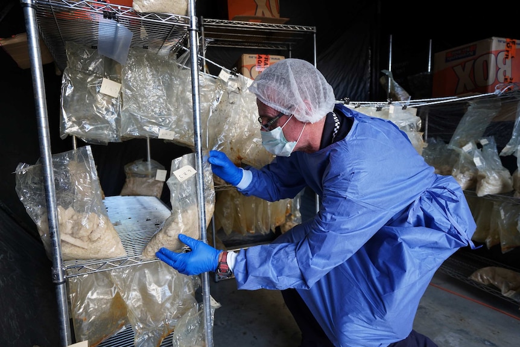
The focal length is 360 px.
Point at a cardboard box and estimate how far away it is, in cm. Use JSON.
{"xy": [256, 64], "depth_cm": 184.5}
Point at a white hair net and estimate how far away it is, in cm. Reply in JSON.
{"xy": [295, 90], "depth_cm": 97.4}
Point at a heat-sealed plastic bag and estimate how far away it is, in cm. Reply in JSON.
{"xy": [71, 206], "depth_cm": 93.4}
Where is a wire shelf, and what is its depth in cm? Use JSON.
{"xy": [254, 34], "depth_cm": 190.3}
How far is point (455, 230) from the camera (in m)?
1.072
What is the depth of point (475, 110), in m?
1.762
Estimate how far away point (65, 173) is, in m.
0.948
